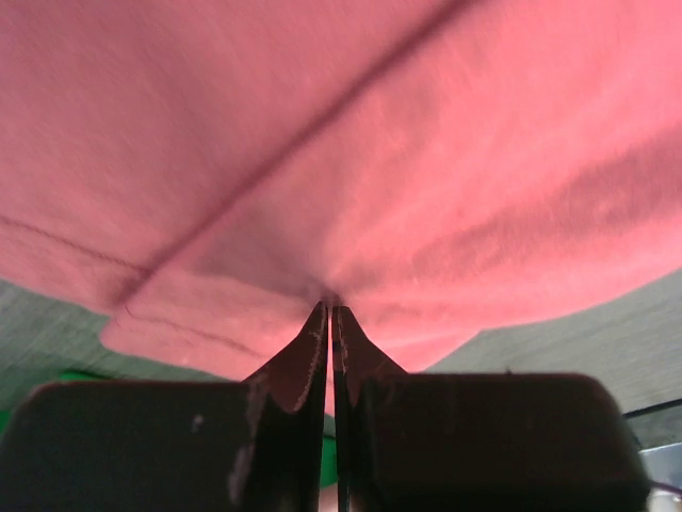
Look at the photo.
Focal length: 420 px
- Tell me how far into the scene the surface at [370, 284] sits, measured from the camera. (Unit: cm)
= 14.0
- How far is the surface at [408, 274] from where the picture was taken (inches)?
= 5.5
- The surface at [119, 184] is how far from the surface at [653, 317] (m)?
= 0.221
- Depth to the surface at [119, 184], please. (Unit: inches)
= 4.0
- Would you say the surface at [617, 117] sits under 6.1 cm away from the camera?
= No
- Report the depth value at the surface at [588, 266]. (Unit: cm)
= 13.5
